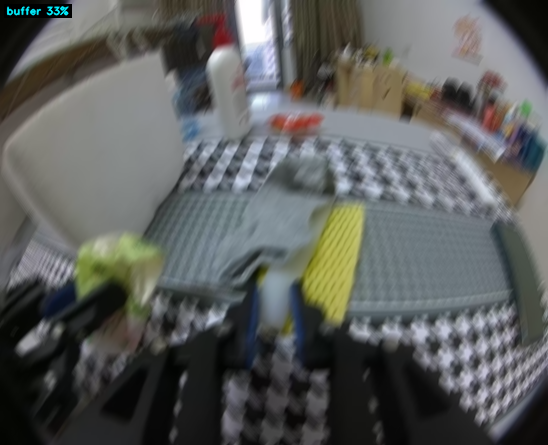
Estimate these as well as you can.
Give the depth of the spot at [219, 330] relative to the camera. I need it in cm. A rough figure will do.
The camera sees the spot at [219, 330] at a depth of 8 centimeters.
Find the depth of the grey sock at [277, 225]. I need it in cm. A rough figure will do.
The range from the camera to the grey sock at [277, 225] is 15 centimeters.
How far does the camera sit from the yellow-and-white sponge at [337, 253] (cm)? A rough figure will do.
The estimated depth of the yellow-and-white sponge at [337, 253] from the camera is 14 centimeters.
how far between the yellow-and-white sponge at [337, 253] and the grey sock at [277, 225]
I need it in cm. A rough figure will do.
The Euclidean distance from the yellow-and-white sponge at [337, 253] to the grey sock at [277, 225] measures 5 centimeters.
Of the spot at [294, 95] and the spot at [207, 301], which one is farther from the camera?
Of the pair the spot at [207, 301] and the spot at [294, 95], the one farther out is the spot at [294, 95].
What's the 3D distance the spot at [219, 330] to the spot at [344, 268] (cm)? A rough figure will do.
The distance from the spot at [219, 330] to the spot at [344, 268] is 9 centimeters.
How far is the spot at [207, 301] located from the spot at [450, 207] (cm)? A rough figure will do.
Going straight from the spot at [207, 301] to the spot at [450, 207] covers 27 centimeters.
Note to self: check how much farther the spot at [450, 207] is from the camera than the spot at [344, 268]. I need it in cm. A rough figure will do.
Relative to the camera, the spot at [450, 207] is deeper than the spot at [344, 268] by 5 centimeters.
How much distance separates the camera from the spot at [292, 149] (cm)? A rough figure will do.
The camera is separated from the spot at [292, 149] by 26 centimeters.
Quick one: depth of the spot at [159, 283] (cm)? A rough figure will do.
From where the picture was taken, the spot at [159, 283] is about 15 centimeters away.
